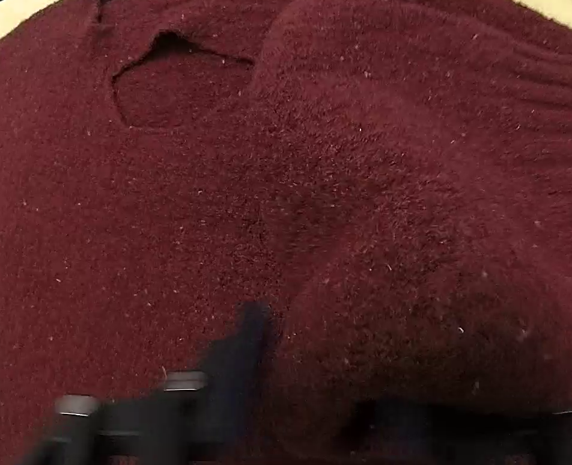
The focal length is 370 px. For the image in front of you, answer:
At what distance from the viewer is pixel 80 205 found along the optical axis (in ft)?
0.539

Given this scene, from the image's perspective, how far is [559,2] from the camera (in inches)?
5.41

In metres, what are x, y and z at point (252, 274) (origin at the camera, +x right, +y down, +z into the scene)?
(-0.013, 0.016, 0.138)

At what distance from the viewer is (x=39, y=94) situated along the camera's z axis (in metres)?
0.187

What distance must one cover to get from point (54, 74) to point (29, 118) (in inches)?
1.25

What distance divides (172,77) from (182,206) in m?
0.068

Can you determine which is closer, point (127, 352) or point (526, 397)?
point (526, 397)

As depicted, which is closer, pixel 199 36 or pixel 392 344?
pixel 392 344

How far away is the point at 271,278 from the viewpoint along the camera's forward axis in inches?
5.37

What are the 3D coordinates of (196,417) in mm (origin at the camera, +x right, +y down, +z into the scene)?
(-19, 37, 68)

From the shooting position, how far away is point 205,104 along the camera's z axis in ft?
0.517

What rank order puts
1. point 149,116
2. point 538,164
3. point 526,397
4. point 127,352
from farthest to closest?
point 149,116
point 127,352
point 538,164
point 526,397

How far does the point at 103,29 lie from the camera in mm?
184

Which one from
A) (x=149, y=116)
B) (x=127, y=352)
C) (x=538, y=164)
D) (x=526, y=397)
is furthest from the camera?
(x=149, y=116)

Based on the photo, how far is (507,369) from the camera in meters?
0.059

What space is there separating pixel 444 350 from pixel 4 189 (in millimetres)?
243

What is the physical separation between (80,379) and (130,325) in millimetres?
45

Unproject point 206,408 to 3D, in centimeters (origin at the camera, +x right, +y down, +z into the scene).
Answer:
(-1.7, 3.6, 6.9)

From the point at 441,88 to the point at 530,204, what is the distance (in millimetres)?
54

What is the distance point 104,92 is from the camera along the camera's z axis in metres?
0.175

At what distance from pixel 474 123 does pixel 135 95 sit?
15.9 centimetres

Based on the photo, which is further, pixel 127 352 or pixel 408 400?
pixel 127 352

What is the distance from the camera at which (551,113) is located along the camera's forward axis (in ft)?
0.383
